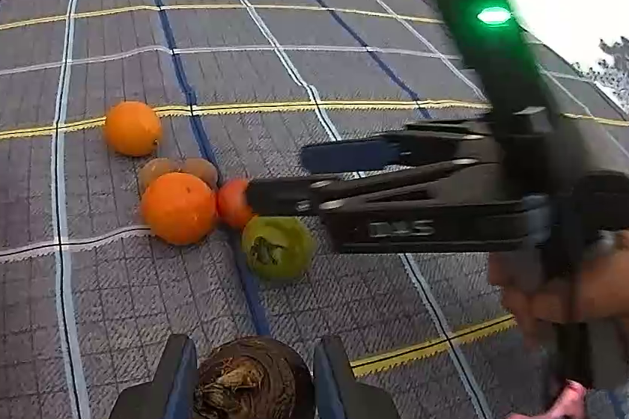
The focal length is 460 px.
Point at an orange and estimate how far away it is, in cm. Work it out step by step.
Pixel: (177, 204)
Edges: (152, 181), (205, 234)
Size in pixels = √((205 − 152)² + (234 − 181)²) = 75 px
Real size ≈ 4.1 cm
Depth = focal length × real size / size in pixels = 460 × 4.1 / 75 = 25.1 cm
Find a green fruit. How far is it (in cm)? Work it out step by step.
Pixel: (278, 245)
Edges: (243, 247), (313, 250)
Size in pixels = √((313 − 243)² + (250 − 247)²) = 70 px
Real size ≈ 3.7 cm
Depth = focal length × real size / size in pixels = 460 × 3.7 / 70 = 24.3 cm
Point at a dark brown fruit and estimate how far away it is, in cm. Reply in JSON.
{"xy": [252, 396], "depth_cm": 10.3}
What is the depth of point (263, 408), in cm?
10.2
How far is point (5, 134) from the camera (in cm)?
30.4
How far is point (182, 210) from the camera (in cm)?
24.0
